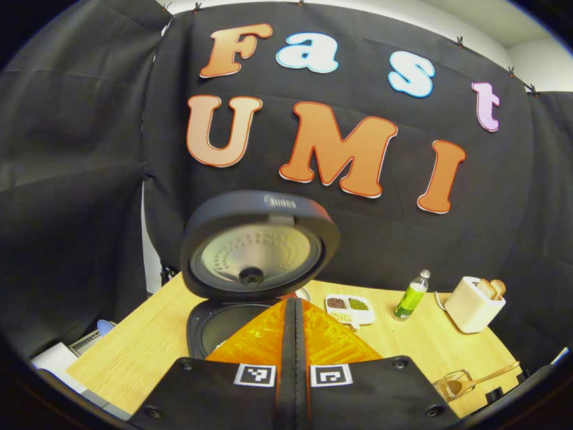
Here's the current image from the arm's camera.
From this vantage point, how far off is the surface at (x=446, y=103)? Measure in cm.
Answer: Estimated at 61.5 centimetres.
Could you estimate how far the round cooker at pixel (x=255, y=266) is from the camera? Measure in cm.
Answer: 34.9 centimetres or so.
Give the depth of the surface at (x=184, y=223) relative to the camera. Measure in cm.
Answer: Looks like 105.8 centimetres.
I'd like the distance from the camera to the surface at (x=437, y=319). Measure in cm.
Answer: Around 58.6 centimetres.
